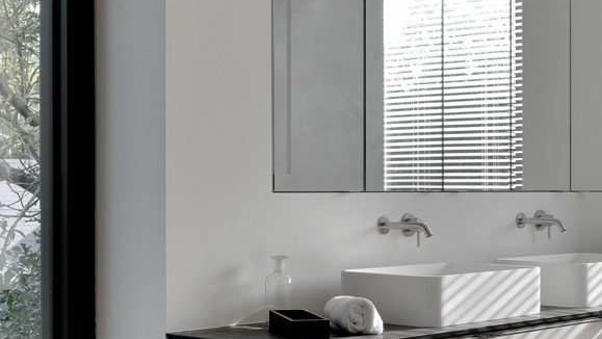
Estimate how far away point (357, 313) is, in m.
3.512
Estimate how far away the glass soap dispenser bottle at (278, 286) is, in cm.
370.9
